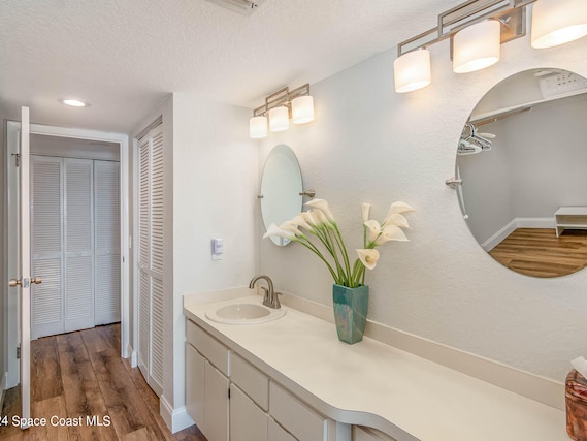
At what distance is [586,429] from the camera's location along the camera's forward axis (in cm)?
82

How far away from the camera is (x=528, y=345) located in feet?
3.48

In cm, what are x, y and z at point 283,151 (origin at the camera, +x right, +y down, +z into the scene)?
(-7, -45, 215)

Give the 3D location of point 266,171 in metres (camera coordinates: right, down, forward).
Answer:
(-0.19, -0.34, 2.29)

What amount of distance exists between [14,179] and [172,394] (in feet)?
6.76

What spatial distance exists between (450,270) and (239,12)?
1.24m

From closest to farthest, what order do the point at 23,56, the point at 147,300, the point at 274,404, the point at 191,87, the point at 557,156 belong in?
the point at 557,156
the point at 274,404
the point at 23,56
the point at 191,87
the point at 147,300

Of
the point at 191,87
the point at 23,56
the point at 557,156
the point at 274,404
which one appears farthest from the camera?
the point at 191,87

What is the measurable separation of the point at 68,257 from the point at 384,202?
3.95 metres

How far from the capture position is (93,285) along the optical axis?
4083 mm

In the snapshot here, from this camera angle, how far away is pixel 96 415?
2308 mm

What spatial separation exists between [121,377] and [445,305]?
277 cm

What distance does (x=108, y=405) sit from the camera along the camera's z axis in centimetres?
242

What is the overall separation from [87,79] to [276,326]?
1694 millimetres

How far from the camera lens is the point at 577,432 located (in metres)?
0.84

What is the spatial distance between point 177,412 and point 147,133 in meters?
2.02

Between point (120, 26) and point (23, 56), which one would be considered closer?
point (120, 26)

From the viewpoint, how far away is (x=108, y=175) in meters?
4.17

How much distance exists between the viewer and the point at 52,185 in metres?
3.86

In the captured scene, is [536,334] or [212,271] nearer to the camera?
[536,334]

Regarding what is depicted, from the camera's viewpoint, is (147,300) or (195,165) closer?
(195,165)

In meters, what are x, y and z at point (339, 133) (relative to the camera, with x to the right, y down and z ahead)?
(0.25, -0.46, 1.73)

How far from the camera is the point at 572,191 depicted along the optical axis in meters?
0.98
